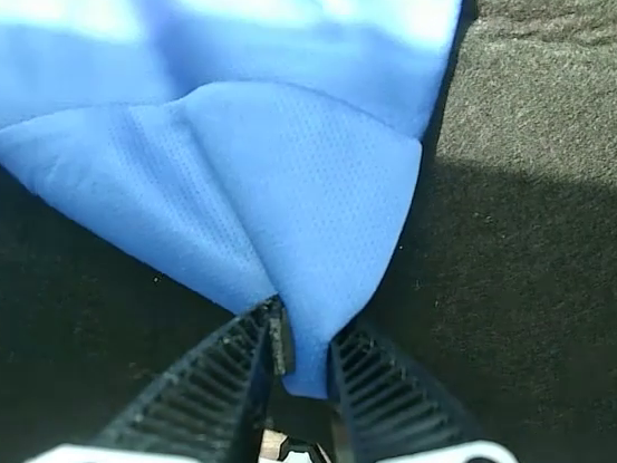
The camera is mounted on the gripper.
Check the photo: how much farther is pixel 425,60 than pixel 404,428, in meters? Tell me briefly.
Pixel 425,60 is farther by 0.092m.
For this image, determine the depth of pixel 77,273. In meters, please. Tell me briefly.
It's 0.233m away.
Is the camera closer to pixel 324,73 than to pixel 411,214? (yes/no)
yes
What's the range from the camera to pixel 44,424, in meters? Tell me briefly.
It's roughly 0.253m from the lens.
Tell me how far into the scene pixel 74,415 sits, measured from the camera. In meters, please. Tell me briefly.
Looks like 0.252m.
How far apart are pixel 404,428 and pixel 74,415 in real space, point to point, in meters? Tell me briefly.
Straight line: 0.217m.
